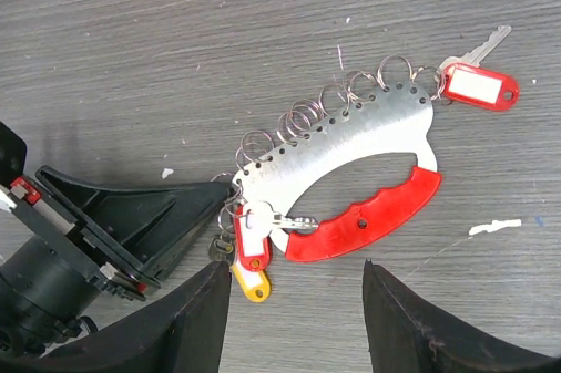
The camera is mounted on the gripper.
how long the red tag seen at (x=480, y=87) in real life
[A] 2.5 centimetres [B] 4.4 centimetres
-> [B]
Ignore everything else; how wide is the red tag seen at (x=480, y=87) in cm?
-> 2.1 centimetres.
